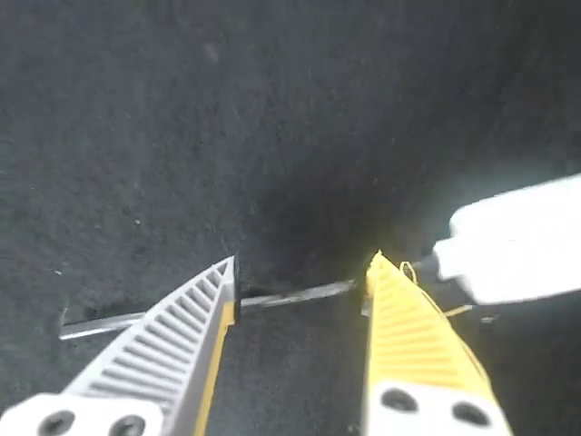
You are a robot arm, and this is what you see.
### Camera-to-point (291, 273) range? Measure in inches.
Approx. 5.6in

### Give me the depth of point (297, 221). Measure in inches.
Approx. 5.3in

### Please compare point (23, 246) and point (215, 321) and say which is nearer to the camera.
Point (215, 321)

### How far from the camera would you say point (284, 114) is? Measure in inches.
Approx. 4.9in

### distance from camera to point (487, 62)? Measure in inches.
Approx. 4.8in

### Checking: how far is point (57, 330) from my camera right now? Measure in inches.
Approx. 5.7in

### how far is it point (284, 114) to point (215, 321)
Measure in inches.
Approx. 2.5in

